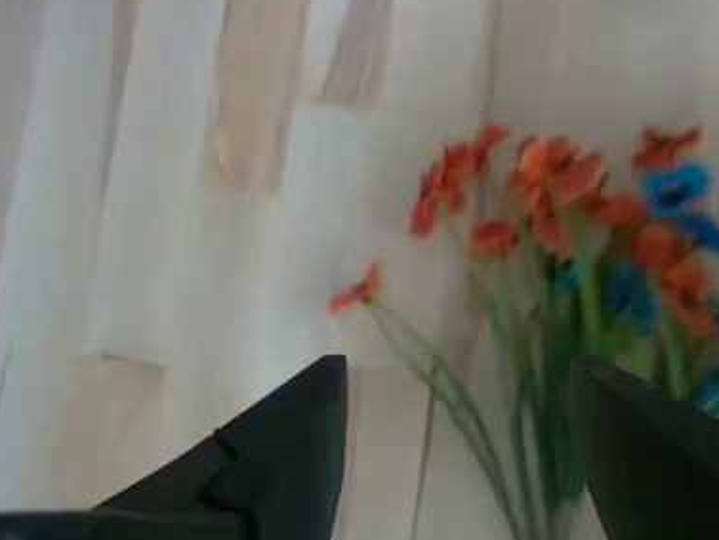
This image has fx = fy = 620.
[INFO] lens-to-pixel <233, 294> distance: 32 centimetres
[INFO] depth reading for pixel <317, 250>: 32 centimetres
[INFO] range pixel <233, 294> to pixel <124, 228>: 6 centimetres
[INFO] pixel <554, 334> z distance from camera: 31 centimetres
[INFO] pixel <124, 228> depth (from camera): 32 centimetres
